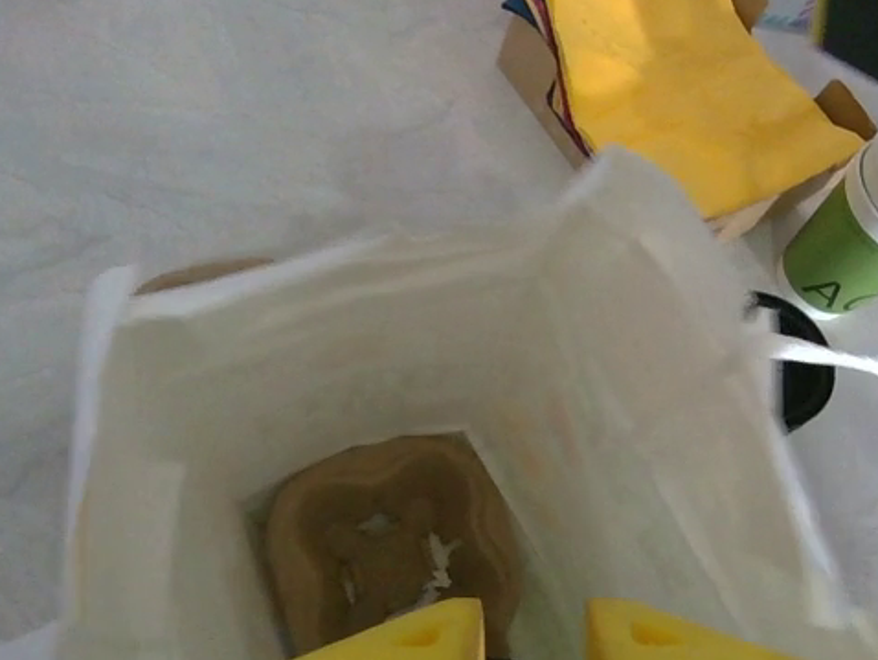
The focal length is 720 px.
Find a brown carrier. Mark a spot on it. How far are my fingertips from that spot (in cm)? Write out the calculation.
Where the fingertips would meet: pixel (533, 637), depth ≈ 9.3 cm
Brown carrier: pixel (382, 537), depth ≈ 34.1 cm
Ahead = object depth - fingertip depth = 34.1 - 9.3 = 24.8 cm
Right of the fingertips ≈ -6.9 cm
Down from the fingertips ≈ 4.7 cm
Straight-line distance = sqrt(ahead^2 + right^2 + down^2) = sqrt(24.8^2 + (-6.9)^2 + 4.7^2) = 26.2 cm
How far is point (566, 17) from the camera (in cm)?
47.6
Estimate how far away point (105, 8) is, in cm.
46.3
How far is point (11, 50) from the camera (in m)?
0.433
